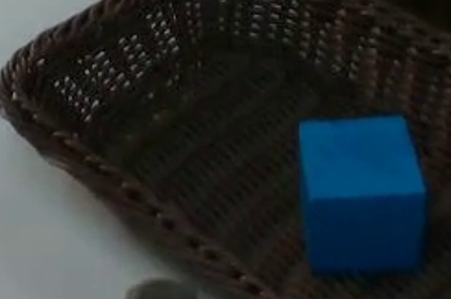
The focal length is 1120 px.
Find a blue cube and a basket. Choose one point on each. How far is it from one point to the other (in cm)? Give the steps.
Blue cube: pixel (363, 174), depth: about 49.3 cm
Basket: pixel (169, 93), depth: about 61.7 cm
Offset across the image: about 8.5 cm
Depth offset = 61.7 - 49.3 = 12.4 cm
Distance = sqrt(offset across the image^2 + depth offset^2) = sqrt(8.5^2 + 12.4^2) = 15.0 cm
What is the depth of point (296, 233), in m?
0.535
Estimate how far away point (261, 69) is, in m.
0.628
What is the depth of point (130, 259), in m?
0.546
